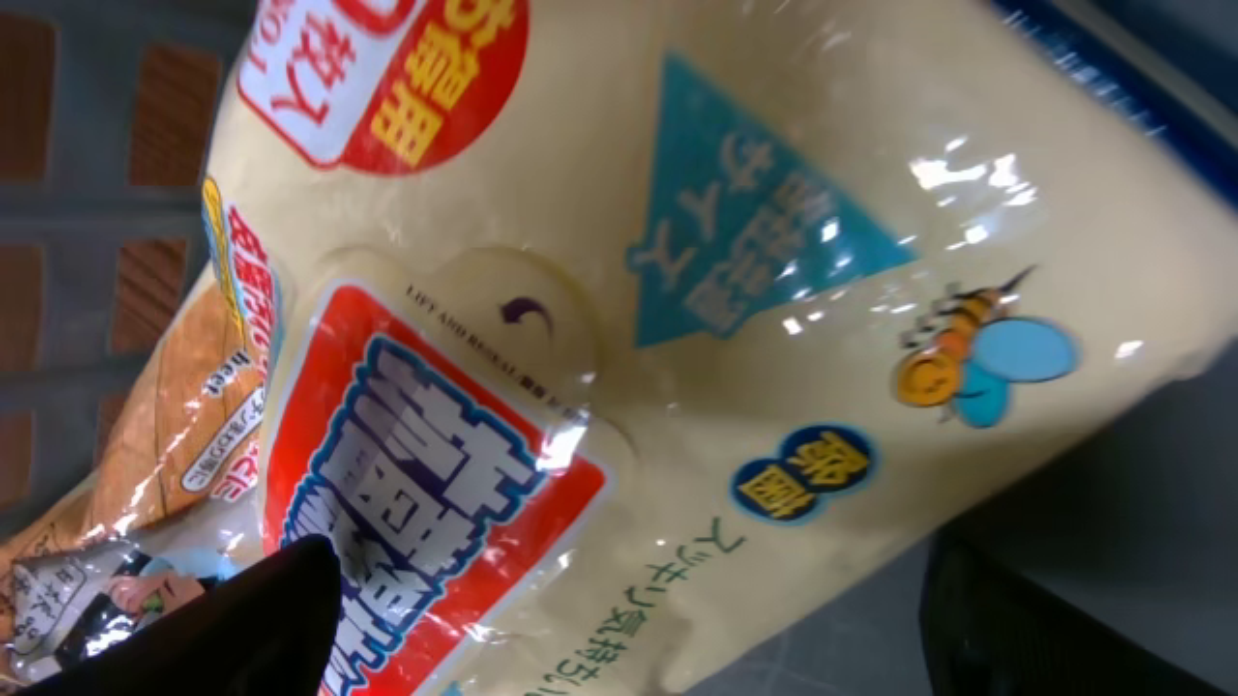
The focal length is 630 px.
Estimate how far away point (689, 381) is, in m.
0.07
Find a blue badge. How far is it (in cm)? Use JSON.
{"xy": [803, 474], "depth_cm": 8.0}
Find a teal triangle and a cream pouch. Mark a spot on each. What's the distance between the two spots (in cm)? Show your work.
Teal triangle: pixel (753, 213), depth ≈ 6.7 cm
Cream pouch: pixel (776, 387), depth ≈ 7.4 cm
Gap across the image ≈ 2.0 cm
Depth gap = 7.4 - 6.7 = 0.7 cm
Straight-line distance = √(gap across the image² + depth gap²) = √(2.0² + 0.7²) = 2.1 cm
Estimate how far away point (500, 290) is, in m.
0.07
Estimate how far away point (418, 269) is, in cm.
7.7
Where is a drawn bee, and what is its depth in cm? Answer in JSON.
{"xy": [977, 358], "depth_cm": 7.0}
